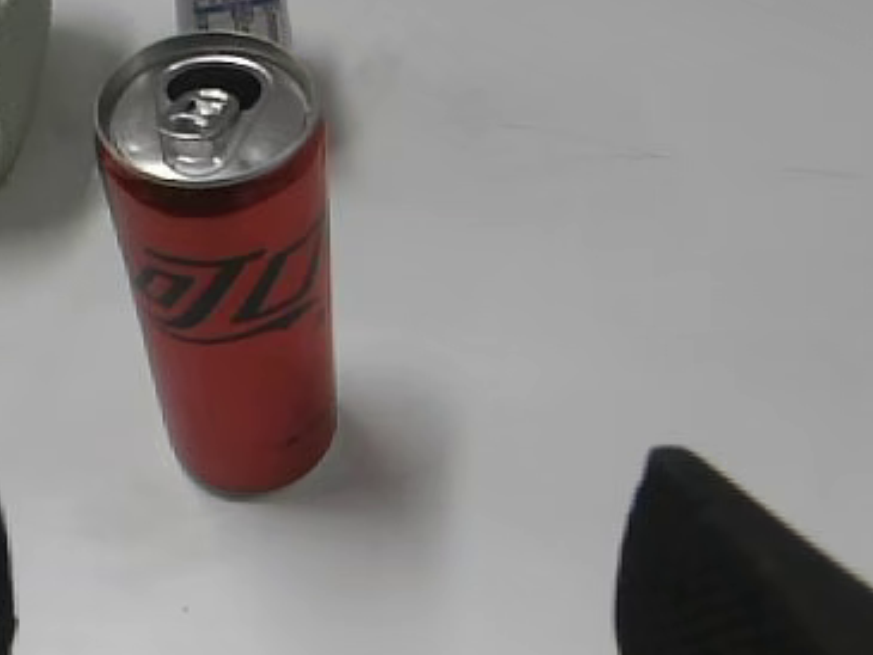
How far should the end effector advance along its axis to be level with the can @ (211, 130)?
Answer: Roughly 15.9 centimeters
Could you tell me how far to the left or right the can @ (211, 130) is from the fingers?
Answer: Left by 2.1 centimeters
